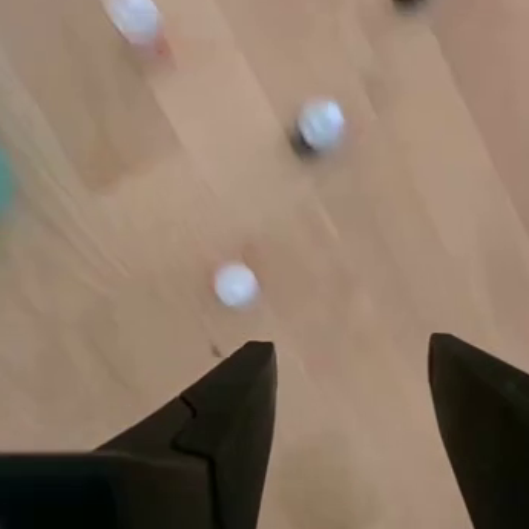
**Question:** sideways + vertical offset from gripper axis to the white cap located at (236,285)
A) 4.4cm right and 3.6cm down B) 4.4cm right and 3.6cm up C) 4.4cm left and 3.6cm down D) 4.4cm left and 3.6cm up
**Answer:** C) 4.4cm left and 3.6cm down

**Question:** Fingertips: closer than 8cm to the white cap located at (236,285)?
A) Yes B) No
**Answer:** B) No

